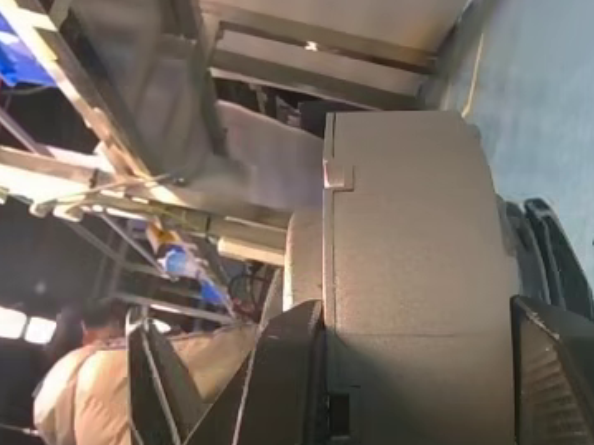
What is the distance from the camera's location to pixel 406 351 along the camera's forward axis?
88 millimetres

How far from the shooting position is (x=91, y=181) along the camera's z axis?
948 millimetres

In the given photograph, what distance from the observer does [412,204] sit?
101mm

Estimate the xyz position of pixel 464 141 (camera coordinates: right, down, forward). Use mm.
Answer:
(29, -14, 112)

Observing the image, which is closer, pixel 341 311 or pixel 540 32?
pixel 341 311

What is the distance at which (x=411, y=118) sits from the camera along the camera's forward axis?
0.12 m

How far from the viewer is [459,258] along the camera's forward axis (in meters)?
0.09

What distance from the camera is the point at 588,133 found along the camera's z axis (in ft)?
1.15

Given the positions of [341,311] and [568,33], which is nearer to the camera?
[341,311]

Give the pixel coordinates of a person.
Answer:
(108, 396)

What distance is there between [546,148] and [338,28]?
0.66 m

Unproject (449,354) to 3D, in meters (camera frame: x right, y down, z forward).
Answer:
(0.021, 0.018, 0.087)

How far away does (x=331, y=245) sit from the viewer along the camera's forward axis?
0.10m

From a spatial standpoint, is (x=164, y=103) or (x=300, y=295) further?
(x=164, y=103)

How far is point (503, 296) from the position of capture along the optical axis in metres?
0.09

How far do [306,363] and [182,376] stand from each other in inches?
3.88

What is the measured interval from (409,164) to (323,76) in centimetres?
104.3

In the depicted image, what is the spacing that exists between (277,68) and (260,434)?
1.09 metres
